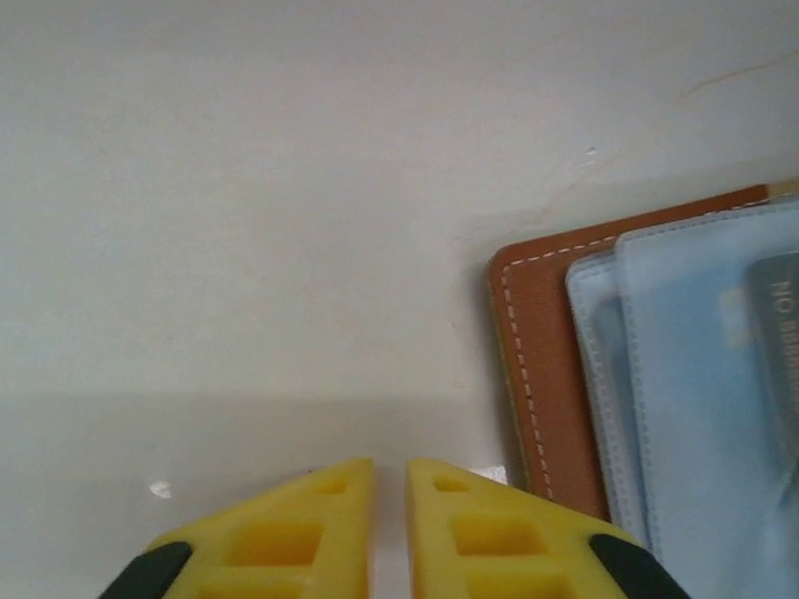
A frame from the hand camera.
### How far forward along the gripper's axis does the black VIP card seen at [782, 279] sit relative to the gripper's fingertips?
1.9cm.

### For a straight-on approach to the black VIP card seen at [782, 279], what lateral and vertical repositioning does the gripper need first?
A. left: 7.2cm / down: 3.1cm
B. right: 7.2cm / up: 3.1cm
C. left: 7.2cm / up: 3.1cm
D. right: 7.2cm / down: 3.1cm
B

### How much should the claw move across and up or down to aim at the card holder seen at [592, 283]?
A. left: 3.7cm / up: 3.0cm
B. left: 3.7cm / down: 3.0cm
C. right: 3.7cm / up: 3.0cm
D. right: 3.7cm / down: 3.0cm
C

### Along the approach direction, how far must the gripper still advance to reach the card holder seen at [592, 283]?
1.9cm.

